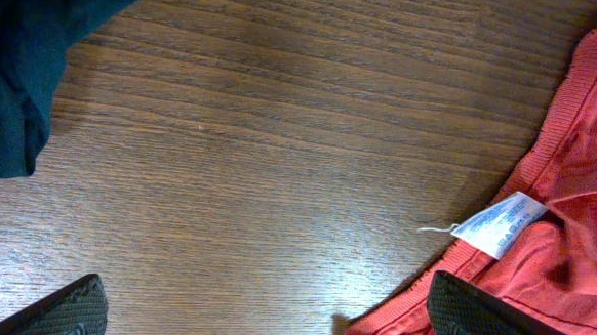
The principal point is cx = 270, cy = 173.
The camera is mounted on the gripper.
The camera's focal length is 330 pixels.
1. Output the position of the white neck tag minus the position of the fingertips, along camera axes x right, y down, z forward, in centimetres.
(10.5, -0.7, 6.1)
